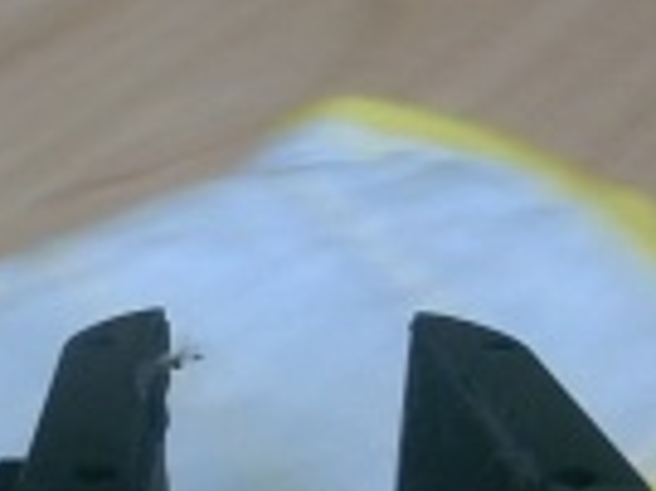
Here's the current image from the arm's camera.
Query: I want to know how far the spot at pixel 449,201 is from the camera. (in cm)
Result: 21.9
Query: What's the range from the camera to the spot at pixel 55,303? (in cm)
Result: 19.4
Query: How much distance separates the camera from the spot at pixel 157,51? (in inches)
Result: 9.6
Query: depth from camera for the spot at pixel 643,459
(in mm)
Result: 182
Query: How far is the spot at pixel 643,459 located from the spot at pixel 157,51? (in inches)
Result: 5.4
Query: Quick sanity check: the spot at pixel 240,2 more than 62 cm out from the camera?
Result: Nope
